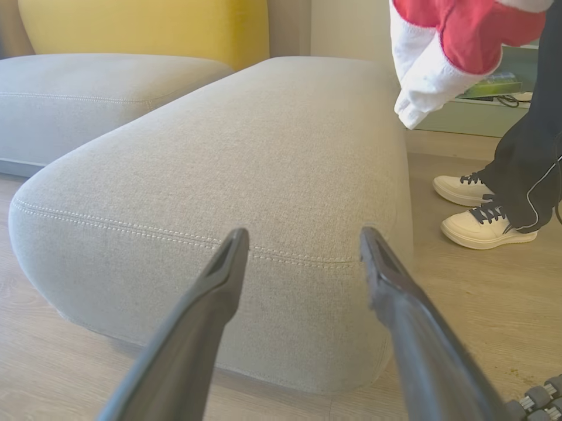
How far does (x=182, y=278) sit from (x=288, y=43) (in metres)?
1.225

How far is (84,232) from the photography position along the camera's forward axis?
36.5 centimetres

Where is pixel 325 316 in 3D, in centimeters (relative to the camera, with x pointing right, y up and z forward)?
(4.6, -11.1, 30.1)

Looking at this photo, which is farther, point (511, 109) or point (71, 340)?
point (511, 109)

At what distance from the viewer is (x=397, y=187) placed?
1.253 feet

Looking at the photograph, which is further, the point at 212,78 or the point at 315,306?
the point at 212,78

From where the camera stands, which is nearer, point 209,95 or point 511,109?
point 209,95

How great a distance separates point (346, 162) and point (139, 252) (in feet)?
0.909

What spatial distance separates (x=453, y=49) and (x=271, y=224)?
222mm

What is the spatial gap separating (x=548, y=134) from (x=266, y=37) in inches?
41.96

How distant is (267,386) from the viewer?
511mm

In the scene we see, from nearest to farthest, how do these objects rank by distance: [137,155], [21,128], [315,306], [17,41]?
[315,306] → [137,155] → [21,128] → [17,41]

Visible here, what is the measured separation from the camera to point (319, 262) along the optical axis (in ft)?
0.956

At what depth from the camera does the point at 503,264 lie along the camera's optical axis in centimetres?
68.9

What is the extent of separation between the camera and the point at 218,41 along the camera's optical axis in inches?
41.80

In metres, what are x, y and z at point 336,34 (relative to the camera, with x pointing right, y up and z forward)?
(0.270, 0.874, 1.366)

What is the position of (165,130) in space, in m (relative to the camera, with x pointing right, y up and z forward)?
(-0.187, 0.131, 0.483)

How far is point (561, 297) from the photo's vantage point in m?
0.596

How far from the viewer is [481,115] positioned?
1.252m

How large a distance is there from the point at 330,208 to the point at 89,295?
34.5 cm

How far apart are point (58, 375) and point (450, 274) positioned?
846mm

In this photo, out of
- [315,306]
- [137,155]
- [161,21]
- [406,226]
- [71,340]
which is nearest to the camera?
[315,306]

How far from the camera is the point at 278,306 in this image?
30.9 centimetres
